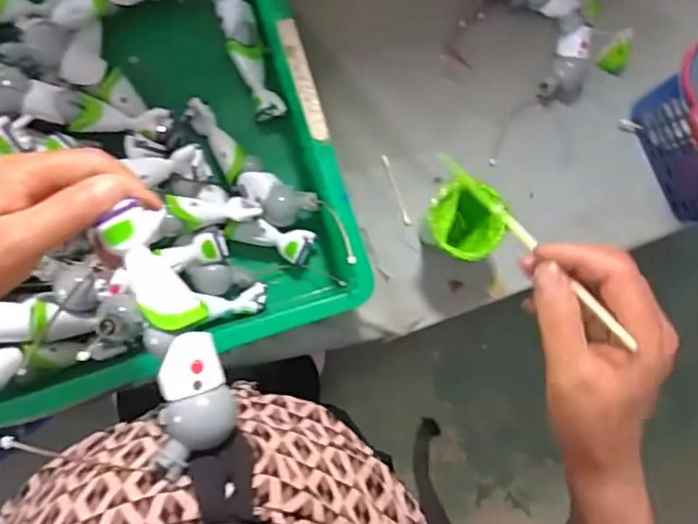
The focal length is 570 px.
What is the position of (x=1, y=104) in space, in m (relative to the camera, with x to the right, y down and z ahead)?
(-0.269, -0.122, 0.443)

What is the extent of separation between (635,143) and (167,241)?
50.4cm

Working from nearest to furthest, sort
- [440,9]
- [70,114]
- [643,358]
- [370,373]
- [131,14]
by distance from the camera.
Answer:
[643,358]
[70,114]
[131,14]
[440,9]
[370,373]

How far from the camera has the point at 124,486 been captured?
29.1 centimetres

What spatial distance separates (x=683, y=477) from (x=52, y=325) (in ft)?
5.681

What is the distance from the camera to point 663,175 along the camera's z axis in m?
0.630

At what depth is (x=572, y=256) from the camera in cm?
29.4

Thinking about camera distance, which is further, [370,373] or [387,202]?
[370,373]

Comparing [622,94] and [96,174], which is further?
[622,94]

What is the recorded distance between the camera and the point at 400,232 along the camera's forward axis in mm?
577

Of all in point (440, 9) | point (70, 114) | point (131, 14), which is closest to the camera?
point (70, 114)

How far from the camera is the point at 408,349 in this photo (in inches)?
51.29

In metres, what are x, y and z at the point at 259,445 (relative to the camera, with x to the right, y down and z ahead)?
(-0.049, 0.101, 0.315)

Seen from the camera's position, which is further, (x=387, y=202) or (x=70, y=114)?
(x=387, y=202)

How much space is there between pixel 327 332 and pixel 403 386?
792 millimetres

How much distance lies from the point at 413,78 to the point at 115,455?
1.455ft

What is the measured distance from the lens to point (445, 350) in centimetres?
130.8

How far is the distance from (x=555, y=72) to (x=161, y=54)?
0.394 m

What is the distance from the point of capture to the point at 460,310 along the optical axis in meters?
0.590

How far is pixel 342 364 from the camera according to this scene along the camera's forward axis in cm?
126.3

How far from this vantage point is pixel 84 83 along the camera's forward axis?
488mm

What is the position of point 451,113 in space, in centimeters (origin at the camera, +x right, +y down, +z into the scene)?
(10.5, -15.2, 58.9)

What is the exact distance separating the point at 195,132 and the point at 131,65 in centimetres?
8.2
